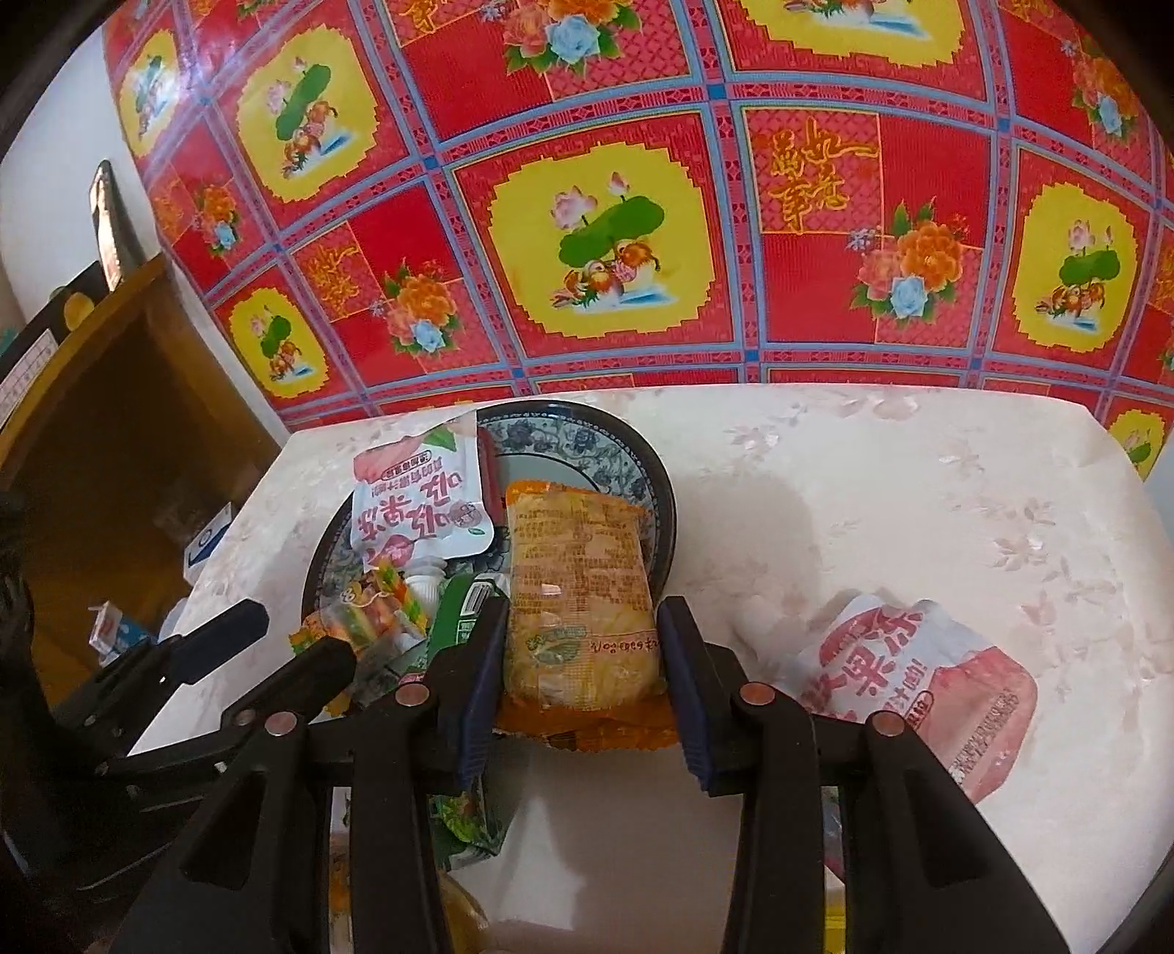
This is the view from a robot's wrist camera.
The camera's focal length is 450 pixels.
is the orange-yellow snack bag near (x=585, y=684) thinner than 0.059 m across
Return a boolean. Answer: true
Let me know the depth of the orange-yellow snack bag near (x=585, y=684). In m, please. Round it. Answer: 0.10 m
